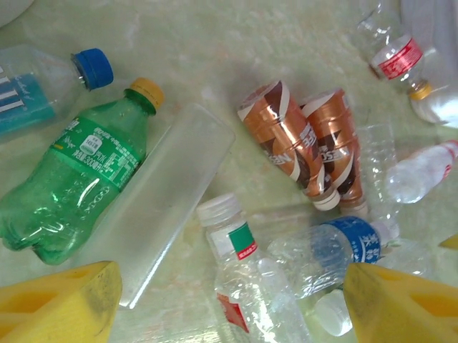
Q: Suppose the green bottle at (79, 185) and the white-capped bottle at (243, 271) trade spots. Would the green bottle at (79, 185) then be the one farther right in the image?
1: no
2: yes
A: 2: yes
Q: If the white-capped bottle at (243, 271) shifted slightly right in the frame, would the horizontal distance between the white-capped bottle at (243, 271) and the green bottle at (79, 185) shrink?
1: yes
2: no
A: 2: no
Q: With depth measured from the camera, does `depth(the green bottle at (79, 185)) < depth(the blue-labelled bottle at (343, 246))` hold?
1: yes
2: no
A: 1: yes
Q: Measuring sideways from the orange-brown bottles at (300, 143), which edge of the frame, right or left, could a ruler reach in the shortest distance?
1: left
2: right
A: 2: right
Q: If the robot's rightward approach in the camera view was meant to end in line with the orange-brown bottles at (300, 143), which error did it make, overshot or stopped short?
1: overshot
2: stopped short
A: 2: stopped short
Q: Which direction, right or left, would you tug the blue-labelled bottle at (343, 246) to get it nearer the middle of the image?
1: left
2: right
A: 1: left
